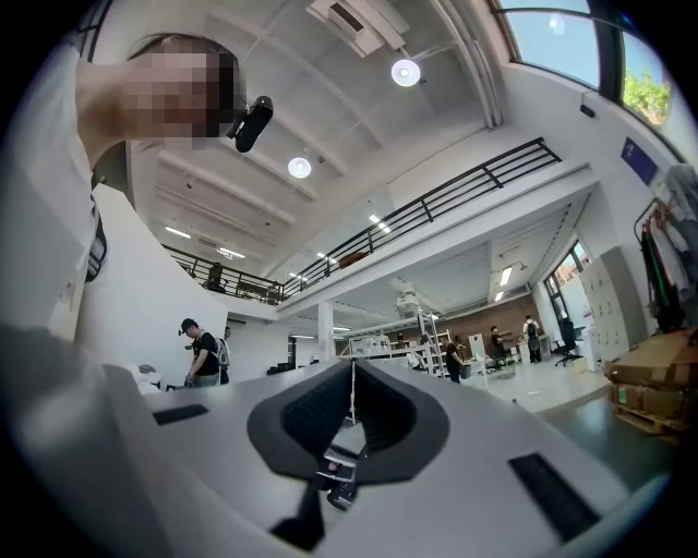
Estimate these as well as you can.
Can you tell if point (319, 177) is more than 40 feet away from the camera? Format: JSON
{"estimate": false}
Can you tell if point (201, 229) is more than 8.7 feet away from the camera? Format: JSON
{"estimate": true}
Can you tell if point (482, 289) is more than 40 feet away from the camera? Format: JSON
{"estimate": false}
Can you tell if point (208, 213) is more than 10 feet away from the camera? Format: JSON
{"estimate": true}
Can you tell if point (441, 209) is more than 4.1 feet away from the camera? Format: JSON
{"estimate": true}
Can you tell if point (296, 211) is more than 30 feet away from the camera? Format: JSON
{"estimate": false}
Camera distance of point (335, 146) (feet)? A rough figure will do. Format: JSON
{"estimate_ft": 14}
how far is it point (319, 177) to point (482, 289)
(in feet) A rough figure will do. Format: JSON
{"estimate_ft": 23}
